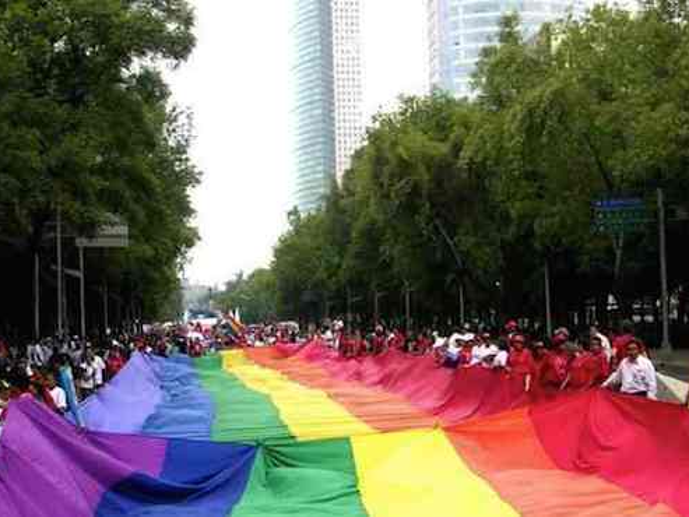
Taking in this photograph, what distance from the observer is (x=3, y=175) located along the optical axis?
27822mm

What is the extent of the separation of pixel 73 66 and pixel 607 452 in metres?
25.8

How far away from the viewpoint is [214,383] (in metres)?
36.8

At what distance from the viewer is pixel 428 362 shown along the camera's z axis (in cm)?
2900

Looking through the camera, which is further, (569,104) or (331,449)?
(569,104)

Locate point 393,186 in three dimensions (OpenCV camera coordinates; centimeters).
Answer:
(231, -340, 5869)

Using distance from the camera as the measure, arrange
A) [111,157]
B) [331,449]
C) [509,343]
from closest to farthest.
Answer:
[331,449], [509,343], [111,157]

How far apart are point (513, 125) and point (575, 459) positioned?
28.7m

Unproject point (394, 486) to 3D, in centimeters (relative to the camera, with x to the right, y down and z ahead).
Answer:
(57, 258, 1402)

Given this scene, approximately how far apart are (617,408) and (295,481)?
13.3ft

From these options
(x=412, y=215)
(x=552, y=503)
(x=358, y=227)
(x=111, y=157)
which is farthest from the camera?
(x=358, y=227)

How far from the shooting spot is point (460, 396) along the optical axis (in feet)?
79.0

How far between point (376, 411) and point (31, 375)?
8.19m

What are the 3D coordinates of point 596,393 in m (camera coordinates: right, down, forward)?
(3.19, 1.71, 15.70)

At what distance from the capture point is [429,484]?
558 inches

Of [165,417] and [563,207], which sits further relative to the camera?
[563,207]

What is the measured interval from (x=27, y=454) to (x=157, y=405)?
51.1 feet

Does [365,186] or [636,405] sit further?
[365,186]

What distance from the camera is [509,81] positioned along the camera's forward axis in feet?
157

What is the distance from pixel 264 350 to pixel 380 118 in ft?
51.9

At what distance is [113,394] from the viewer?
24.3 m

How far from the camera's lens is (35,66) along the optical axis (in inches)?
1407

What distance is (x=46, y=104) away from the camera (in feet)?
107
